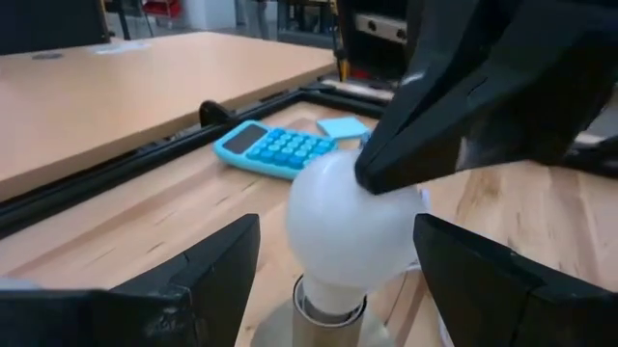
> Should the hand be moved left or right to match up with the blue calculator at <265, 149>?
left
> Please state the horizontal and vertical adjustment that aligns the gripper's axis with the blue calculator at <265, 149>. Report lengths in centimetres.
7.4 to the left, 5.5 down
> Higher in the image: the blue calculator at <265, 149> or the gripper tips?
the blue calculator at <265, 149>
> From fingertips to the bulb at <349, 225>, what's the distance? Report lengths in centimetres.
0.5
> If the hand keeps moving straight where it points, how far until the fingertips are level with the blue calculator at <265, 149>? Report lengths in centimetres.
31.2
